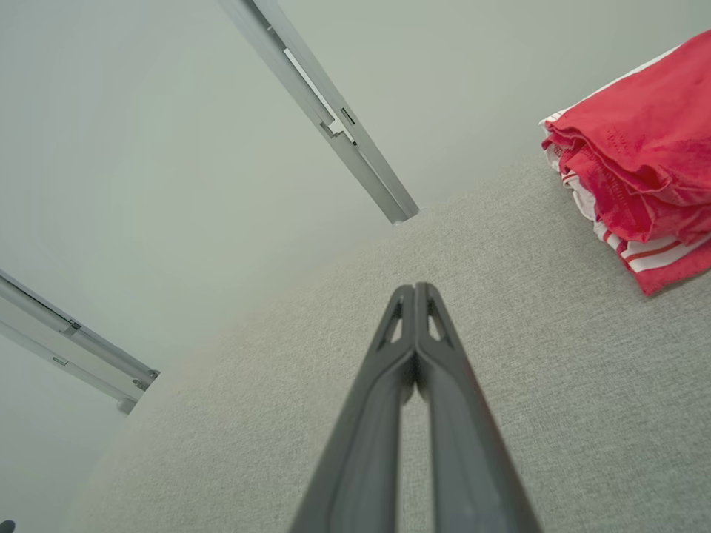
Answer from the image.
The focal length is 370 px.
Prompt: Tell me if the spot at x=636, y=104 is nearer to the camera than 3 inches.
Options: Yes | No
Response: No

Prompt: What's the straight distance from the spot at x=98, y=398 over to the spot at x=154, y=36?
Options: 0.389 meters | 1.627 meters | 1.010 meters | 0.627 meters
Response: 1.010 meters

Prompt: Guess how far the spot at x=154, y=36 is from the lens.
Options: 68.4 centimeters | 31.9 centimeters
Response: 68.4 centimeters

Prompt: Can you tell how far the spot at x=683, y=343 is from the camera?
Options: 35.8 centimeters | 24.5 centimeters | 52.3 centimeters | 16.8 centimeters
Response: 16.8 centimeters

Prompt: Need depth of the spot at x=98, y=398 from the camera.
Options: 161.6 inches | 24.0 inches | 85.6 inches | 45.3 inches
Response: 45.3 inches

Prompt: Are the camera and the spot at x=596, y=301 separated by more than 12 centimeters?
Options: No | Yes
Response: Yes

